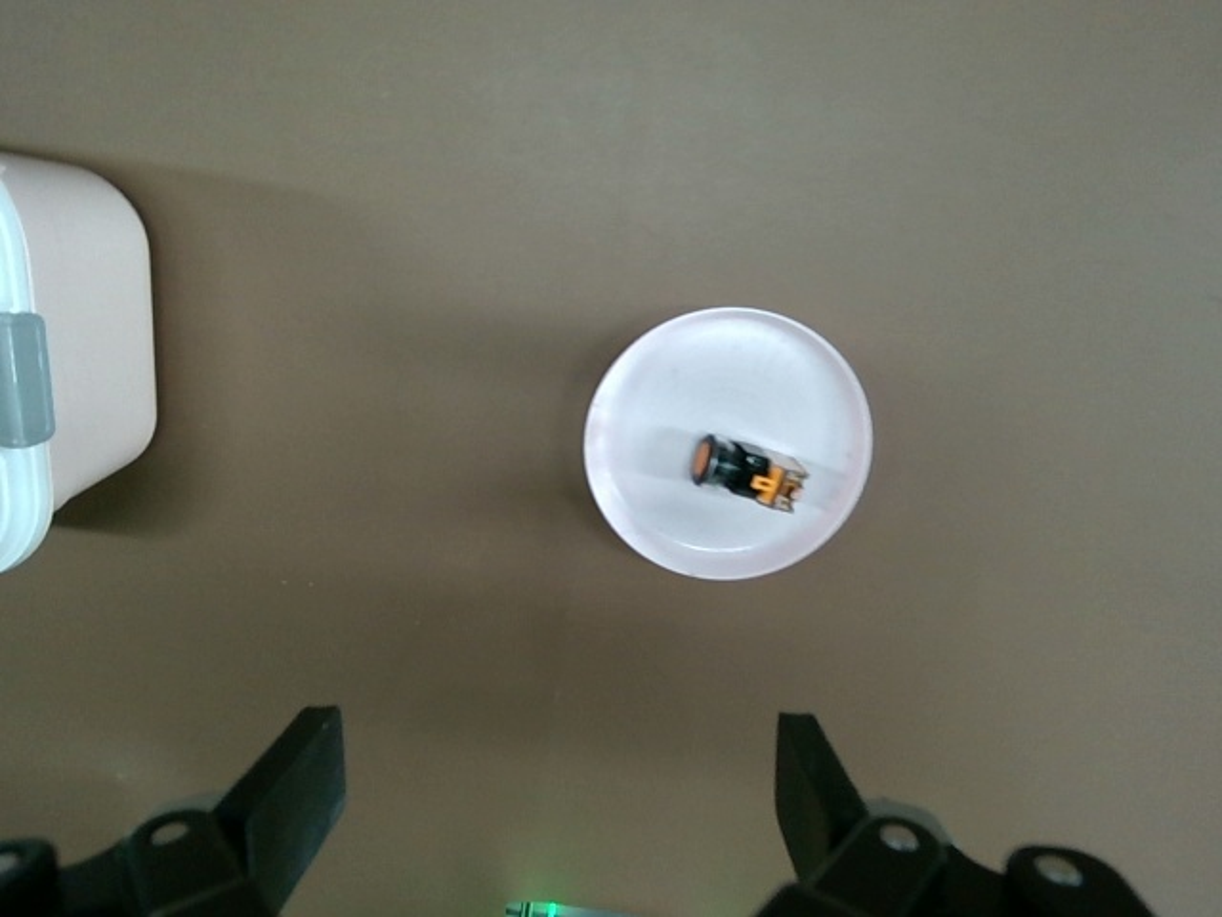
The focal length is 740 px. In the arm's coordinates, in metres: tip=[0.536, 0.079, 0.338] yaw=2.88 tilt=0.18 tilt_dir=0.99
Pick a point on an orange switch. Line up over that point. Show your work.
Orange switch: pixel (747, 470)
Spot straight below the gripper: (622, 408)
Gap right in the picture ≈ 0.079 m
Gap up in the picture ≈ -0.033 m
Picture right, in the arm's axes = (cos(yaw), sin(yaw)) = (cos(2.88), sin(2.88)) = (-0.966, 0.259)
Picture up, in the arm's axes = (-sin(yaw), cos(yaw)) = (-0.259, -0.966)
Move = gap right × picture right + gap up × picture up = 0.079 × (-0.966, 0.259) + (-0.033) × (-0.259, -0.966) = (-0.068, 0.052) m
New position = tip + move = (0.536, 0.079) + (-0.068, 0.052) = (0.468, 0.131) m
Distance to move = √((-0.068)² + 0.052²) = 0.086 m
Lined up to begin with (within 0.02 m)? 0.086 ≥ 0.02, so no
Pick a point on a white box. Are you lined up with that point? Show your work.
White box: pixel (67, 342)
Spot straight below the gripper: (622, 408)
Gap right in the picture ≈ -0.287 m
Gap up in the picture ≈ 0.058 m
Picture right, in the arm's axes = (cos(yaw), sin(yaw)) = (cos(2.88), sin(2.88)) = (-0.966, 0.259)
Picture up, in the arm's axes = (-sin(yaw), cos(yaw)) = (-0.259, -0.966)
Move = gap right × picture right + gap up × picture up = -0.287 × (-0.966, 0.259) + 0.058 × (-0.259, -0.966) = (0.262, -0.130) m
New position = tip + move = (0.536, 0.079) + (0.262, -0.130) = (0.798, -0.051) m
Distance to move = √(0.262² + (-0.130)²) = 0.292 m
Lined up (within 0.02 m)? 0.292 ≥ 0.02, so no
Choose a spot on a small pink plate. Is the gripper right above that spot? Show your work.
Small pink plate: pixel (764, 365)
Spot straight below the gripper: (622, 408)
Gap right in the picture ≈ 0.092 m
Gap up in the picture ≈ 0.029 m
Picture right, in the arm's axes = (cos(yaw), sin(yaw)) = (cos(2.88), sin(2.88)) = (-0.966, 0.259)
Picture up, in the arm's axes = (-sin(yaw), cos(yaw)) = (-0.259, -0.966)
Move = gap right × picture right + gap up × picture up = 0.092 × (-0.966, 0.259) + 0.029 × (-0.259, -0.966) = (-0.096, -0.004) m
New position = tip + move = (0.536, 0.079) + (-0.096, -0.004) = (0.440, 0.075) m
Distance to move = √((-0.096)² + (-0.004)²) = 0.096 m
Lined up (within 0.02 m)? 0.096 ≥ 0.02, so no
